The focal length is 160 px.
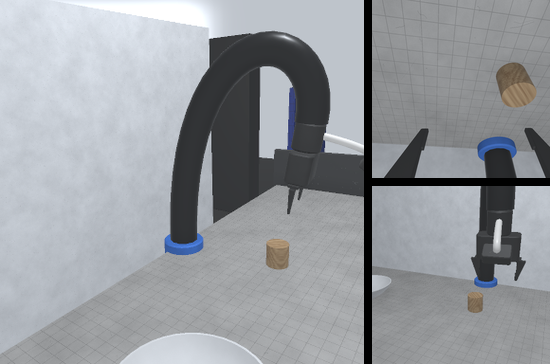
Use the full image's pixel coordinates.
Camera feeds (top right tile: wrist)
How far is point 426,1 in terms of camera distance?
170mm

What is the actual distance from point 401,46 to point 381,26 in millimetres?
31

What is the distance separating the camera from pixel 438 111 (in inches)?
11.41

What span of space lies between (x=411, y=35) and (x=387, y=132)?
0.234 m

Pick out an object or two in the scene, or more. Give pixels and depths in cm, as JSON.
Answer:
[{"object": "cylinder", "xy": [515, 85], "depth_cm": 18.8}]

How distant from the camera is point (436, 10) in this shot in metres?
0.176

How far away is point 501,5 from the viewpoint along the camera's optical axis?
0.562 feet

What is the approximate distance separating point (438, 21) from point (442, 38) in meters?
0.020

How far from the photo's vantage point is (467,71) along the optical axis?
0.230 metres

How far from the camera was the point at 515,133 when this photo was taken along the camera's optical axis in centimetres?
33.6

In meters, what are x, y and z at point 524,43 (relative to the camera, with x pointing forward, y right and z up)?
(0.200, 0.084, 0.060)

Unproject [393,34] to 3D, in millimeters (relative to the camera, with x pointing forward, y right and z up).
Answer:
(195, -84, 67)

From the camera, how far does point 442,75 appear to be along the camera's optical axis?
23.6 cm

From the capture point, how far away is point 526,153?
69.4 centimetres

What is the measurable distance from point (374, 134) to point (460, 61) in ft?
0.857
